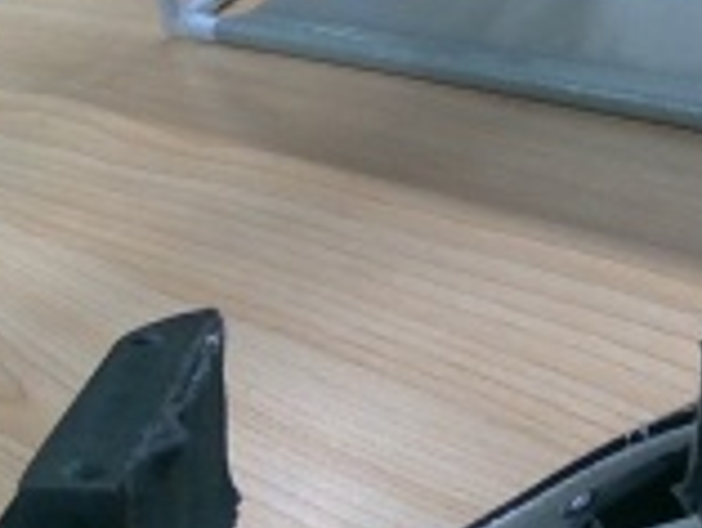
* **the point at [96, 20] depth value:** 50 centimeters.
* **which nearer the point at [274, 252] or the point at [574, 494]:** The point at [574, 494].
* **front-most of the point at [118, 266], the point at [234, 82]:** The point at [118, 266].
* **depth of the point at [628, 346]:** 25 centimeters.
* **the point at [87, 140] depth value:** 41 centimeters.
